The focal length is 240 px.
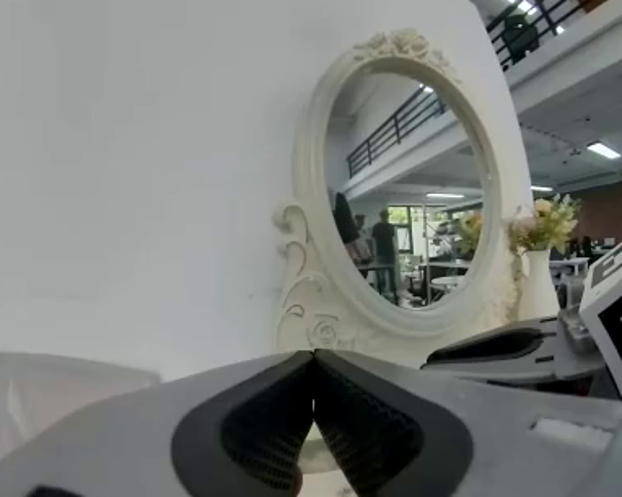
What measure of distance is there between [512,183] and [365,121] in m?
0.43

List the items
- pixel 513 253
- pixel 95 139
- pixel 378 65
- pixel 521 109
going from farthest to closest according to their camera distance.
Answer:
pixel 521 109, pixel 513 253, pixel 378 65, pixel 95 139

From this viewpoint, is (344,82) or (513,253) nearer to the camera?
(344,82)

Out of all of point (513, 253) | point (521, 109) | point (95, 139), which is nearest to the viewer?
point (95, 139)

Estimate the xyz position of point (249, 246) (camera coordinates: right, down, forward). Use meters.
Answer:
(-0.112, -0.002, 0.446)

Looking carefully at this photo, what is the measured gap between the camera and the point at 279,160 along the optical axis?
448mm

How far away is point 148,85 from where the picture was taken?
1.284 feet

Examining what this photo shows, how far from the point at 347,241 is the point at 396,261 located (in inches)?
4.59

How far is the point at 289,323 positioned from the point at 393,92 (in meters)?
0.55

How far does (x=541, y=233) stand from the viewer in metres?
0.44

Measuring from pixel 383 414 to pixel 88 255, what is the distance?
0.55 m

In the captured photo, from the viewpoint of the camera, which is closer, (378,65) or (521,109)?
(378,65)

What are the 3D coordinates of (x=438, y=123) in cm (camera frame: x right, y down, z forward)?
(32.0, -30.8, 52.0)

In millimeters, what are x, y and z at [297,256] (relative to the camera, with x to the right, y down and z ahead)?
(-24, 14, 416)

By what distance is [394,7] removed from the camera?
1.608 ft

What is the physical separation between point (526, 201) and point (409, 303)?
53.2 centimetres

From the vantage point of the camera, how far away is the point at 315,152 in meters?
0.41

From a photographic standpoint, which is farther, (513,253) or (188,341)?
(513,253)

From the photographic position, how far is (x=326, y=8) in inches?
17.56

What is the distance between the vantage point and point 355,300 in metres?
0.43

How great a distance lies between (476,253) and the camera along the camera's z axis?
539 millimetres

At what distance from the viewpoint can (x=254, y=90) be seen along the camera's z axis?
430 millimetres

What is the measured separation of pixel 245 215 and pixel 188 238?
11.3 centimetres
